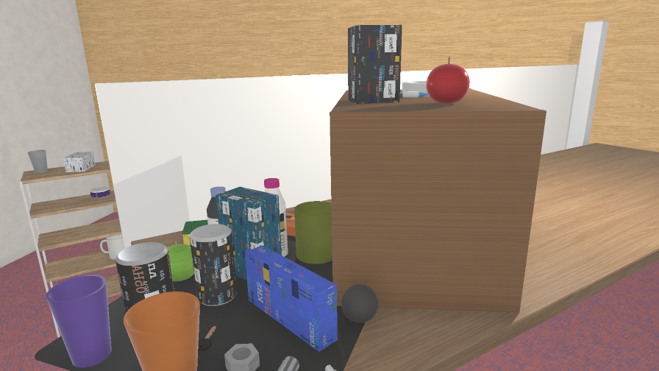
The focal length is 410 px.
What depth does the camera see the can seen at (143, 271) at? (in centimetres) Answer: ~60 centimeters
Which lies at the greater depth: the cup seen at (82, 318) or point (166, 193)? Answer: Point (166, 193)
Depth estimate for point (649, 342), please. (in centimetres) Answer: ~185 centimeters
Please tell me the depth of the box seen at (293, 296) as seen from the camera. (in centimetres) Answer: ~58 centimeters
